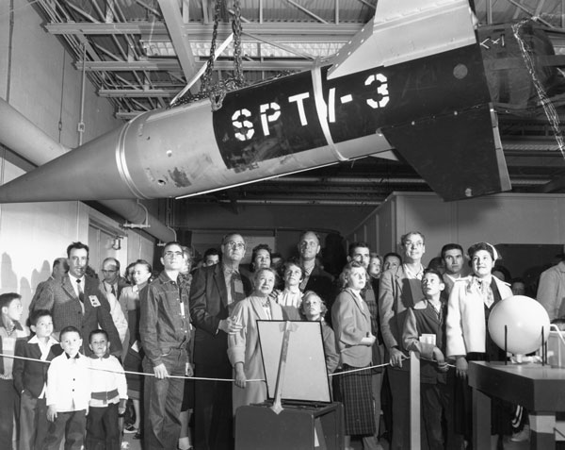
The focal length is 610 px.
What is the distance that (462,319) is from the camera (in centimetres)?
376

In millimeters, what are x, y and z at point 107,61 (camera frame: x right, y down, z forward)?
(-2015, -1880, 6984)

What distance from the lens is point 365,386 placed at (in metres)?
3.99

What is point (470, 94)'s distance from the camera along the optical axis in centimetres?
233

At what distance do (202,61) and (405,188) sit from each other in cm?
781

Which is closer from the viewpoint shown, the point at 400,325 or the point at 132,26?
the point at 400,325

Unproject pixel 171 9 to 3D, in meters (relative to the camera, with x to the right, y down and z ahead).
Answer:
(-0.92, -1.78, 5.02)

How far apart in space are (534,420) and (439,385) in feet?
6.07

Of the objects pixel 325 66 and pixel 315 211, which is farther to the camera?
pixel 315 211

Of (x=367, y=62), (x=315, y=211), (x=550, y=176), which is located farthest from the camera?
(x=315, y=211)

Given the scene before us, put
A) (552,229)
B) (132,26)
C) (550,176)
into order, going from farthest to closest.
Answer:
(550,176)
(552,229)
(132,26)

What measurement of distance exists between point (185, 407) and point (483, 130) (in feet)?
10.0

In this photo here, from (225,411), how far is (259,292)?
0.89 meters

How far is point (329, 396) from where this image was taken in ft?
9.57

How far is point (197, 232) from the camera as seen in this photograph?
15.0 metres

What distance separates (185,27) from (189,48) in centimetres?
33

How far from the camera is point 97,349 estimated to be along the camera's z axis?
405cm

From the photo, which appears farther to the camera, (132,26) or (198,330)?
(132,26)

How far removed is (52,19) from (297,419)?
4.99 metres

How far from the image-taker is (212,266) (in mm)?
4332

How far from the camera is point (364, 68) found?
2.42 metres

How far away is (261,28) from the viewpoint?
5.66m

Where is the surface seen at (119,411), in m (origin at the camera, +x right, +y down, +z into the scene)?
(-1.10, 1.26, 4.08)
